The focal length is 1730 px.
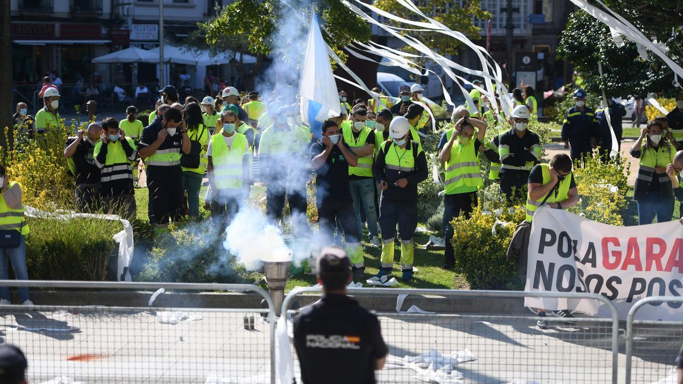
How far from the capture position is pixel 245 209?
72.1ft

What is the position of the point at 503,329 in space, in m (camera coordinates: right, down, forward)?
(1.45, 1.23, 15.45)

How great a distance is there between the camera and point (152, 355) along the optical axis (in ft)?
47.8

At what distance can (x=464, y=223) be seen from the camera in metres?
19.1

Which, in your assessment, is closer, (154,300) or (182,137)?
(154,300)

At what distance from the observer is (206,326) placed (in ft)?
52.5

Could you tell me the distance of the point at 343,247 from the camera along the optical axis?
2114 cm

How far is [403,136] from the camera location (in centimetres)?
1972

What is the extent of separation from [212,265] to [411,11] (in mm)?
44505

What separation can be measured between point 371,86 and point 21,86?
1031 inches

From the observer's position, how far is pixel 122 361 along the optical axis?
14258mm

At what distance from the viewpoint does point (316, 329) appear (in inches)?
344

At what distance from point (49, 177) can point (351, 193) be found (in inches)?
162

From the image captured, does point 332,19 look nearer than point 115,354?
No

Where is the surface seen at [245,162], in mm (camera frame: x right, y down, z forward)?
(-1209, -371, 21719)

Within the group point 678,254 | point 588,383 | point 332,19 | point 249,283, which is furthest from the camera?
point 332,19

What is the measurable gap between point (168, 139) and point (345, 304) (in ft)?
43.2

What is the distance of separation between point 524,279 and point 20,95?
4647 cm

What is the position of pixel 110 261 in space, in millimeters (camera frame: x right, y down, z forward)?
(-2529, 761, 19000)

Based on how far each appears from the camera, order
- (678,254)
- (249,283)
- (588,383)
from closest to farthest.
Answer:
(588,383) → (678,254) → (249,283)

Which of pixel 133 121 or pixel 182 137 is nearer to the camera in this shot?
pixel 182 137

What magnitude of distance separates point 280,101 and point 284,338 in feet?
43.5

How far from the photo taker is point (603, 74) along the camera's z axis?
25.5 m
